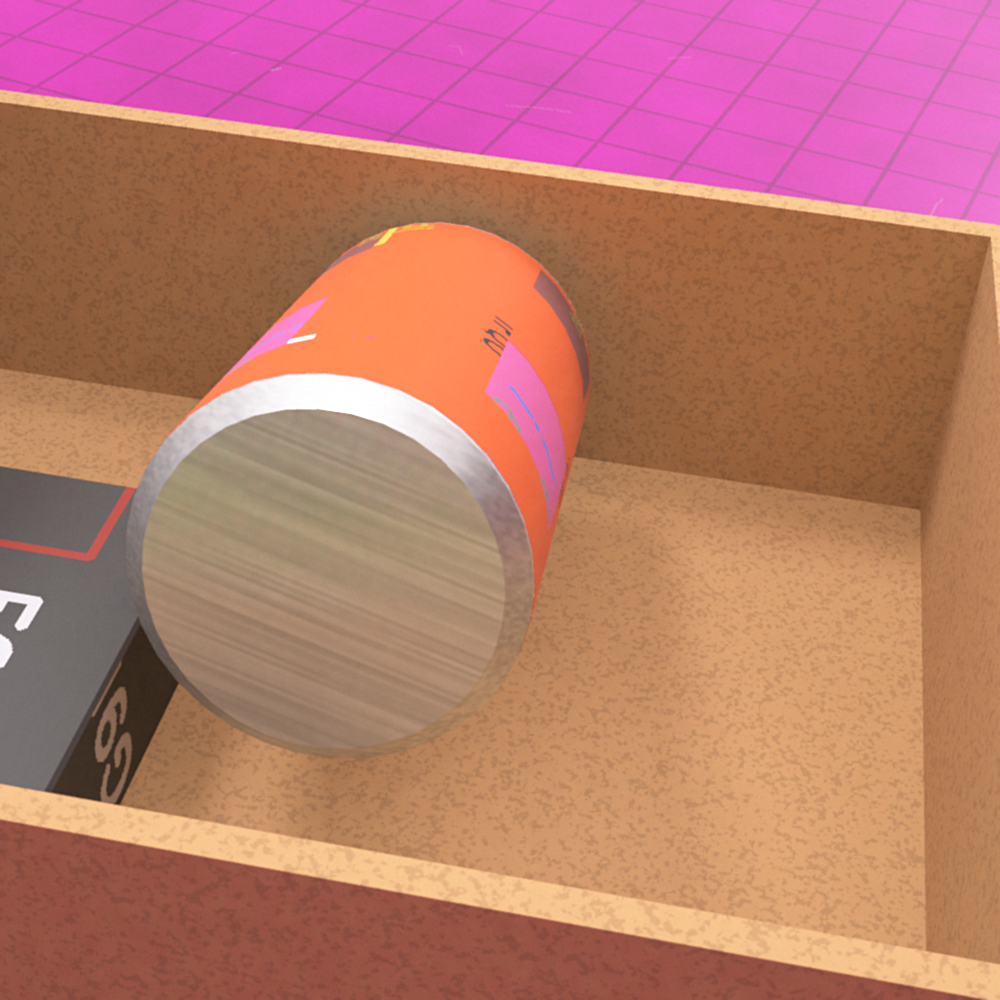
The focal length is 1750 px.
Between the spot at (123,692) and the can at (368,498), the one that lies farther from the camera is the spot at (123,692).
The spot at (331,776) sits 33 cm from the camera.
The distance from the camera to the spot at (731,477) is 41 cm.
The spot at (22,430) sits 41 cm from the camera.
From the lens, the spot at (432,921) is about 22 cm away.
